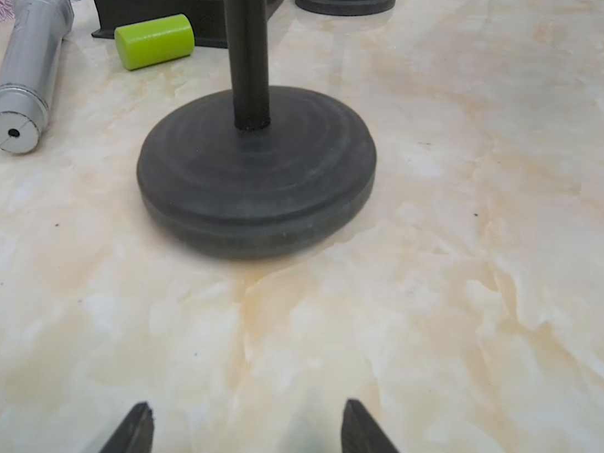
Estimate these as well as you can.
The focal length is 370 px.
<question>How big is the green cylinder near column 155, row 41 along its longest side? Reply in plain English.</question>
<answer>6.3 centimetres end to end.</answer>
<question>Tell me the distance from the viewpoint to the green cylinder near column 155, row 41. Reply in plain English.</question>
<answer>Looks like 29.9 centimetres.</answer>
